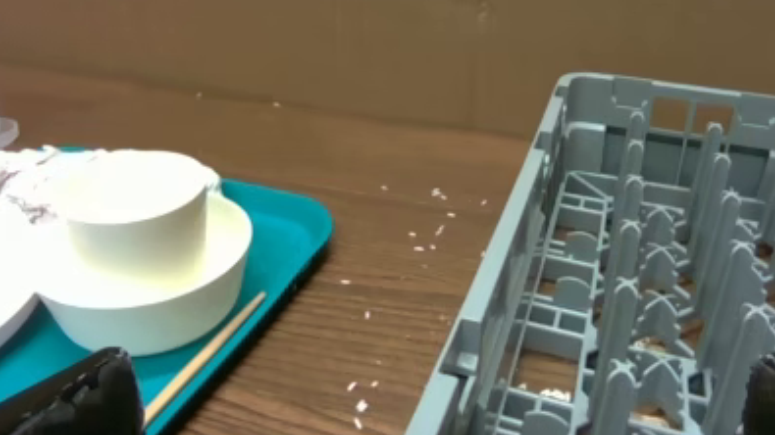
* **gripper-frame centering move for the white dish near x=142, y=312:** 5.9 inches left, 5.2 inches down.
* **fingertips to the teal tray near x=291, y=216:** 15.6 inches.
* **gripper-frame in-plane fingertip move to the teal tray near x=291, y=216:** 4.5 inches left, 6.7 inches down.
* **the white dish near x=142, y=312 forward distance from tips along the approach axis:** 7.2 inches.
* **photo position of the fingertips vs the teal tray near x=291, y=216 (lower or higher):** Lower.
